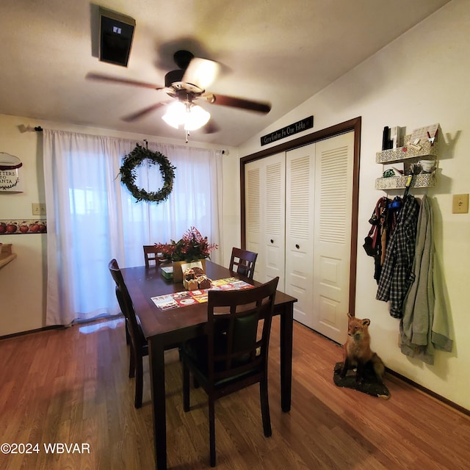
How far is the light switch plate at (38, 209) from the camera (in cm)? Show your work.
Endpoints: (31, 209), (45, 209)
True span ≈ 15.4 cm
Span in pixels = 45 - 31 = 14 px
Focal length ≈ 250 px
Depth = focal length * true span / span in pixels = 250 * 15.4 / 14 = 275.0 cm
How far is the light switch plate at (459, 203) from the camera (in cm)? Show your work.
Endpoints: (460, 194), (460, 214)
True span ≈ 12.7 cm
Span in pixels = 214 - 194 = 20 px
Depth = focal length * true span / span in pixels = 250 * 12.7 / 20 = 158.8 cm
